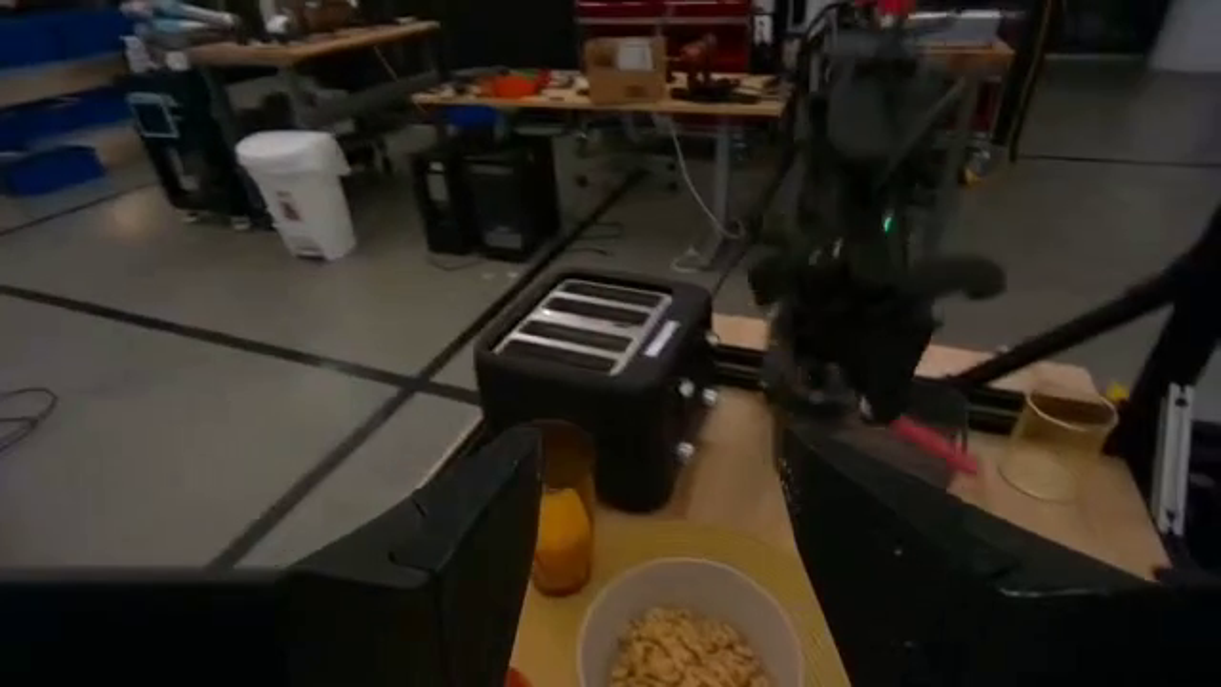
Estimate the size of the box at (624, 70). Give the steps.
Actual size ≈ 37.3 cm
Edges: (586, 72), (666, 68)
Size in the image = √((666 − 586)² + (72 − 68)²) = 80 px
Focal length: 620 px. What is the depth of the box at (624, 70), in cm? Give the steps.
Distance = focal length × actual size ÷ size in the image = 620 × 37.3 ÷ 80 = 289.1 cm
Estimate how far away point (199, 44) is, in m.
3.51
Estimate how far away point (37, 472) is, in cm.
199.9
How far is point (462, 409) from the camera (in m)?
2.24
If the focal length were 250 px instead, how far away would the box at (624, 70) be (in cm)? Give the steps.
Distance = focal length × actual size ÷ size in the image = 250 × 37.3 ÷ 80 = 116.6 cm
